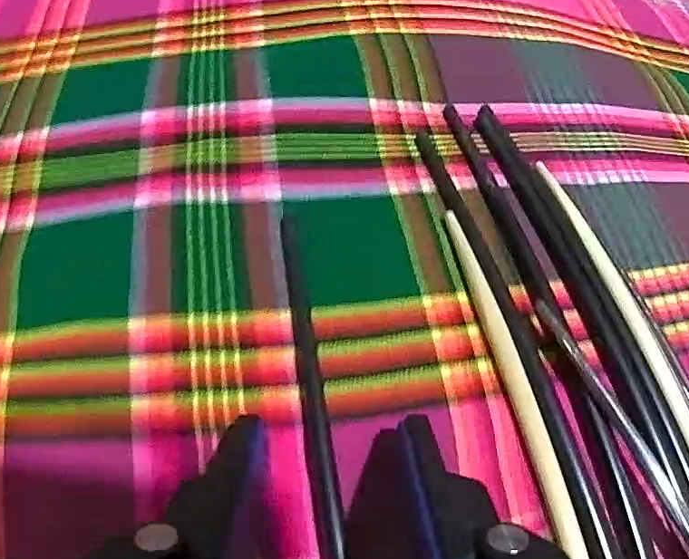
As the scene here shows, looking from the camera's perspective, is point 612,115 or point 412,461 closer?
point 412,461

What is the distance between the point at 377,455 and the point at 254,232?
0.234ft

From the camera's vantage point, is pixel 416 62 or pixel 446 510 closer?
pixel 446 510

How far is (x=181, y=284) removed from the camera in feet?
0.468

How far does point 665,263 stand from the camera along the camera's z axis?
16.7 cm

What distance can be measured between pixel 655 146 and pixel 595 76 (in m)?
0.041

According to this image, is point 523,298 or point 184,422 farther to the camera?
point 523,298

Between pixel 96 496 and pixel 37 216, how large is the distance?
85 millimetres

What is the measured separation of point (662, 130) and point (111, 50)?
22.9cm

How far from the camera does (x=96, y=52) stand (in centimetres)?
19.0

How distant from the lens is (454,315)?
0.148 meters

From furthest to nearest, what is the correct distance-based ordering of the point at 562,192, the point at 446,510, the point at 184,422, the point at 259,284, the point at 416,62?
the point at 416,62 → the point at 562,192 → the point at 259,284 → the point at 184,422 → the point at 446,510

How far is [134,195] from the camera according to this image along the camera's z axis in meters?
0.156

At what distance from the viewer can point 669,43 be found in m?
0.255

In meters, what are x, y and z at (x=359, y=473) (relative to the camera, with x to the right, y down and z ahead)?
(0.004, 0.045, 0.123)

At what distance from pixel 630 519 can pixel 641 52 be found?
22.9cm

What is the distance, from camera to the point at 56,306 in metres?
0.135

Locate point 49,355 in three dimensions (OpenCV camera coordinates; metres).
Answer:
(-0.075, 0.019, 0.128)

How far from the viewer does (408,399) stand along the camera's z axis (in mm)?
134

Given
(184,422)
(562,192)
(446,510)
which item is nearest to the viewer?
(446,510)

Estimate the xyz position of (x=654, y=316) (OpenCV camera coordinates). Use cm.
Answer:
(9.6, 1.1, 15.5)

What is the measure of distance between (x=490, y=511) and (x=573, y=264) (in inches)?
3.76

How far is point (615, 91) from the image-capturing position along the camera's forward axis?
212 mm
